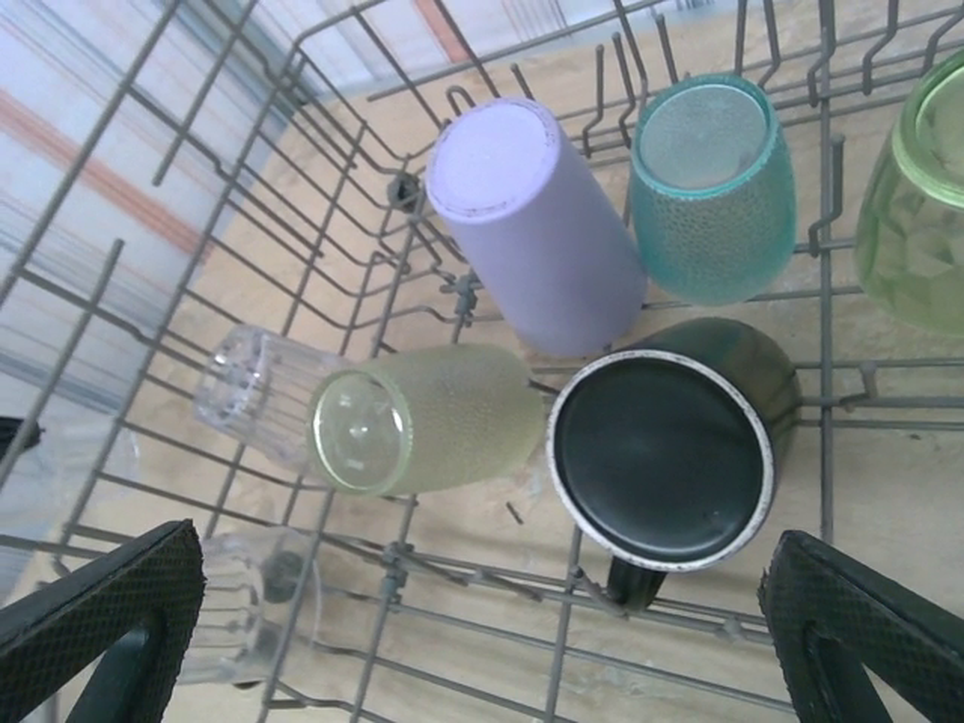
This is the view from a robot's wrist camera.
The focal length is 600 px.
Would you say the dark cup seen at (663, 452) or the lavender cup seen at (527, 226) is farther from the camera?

lavender cup

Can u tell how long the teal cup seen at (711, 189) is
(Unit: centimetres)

10.7

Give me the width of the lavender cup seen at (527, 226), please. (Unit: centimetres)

6.6

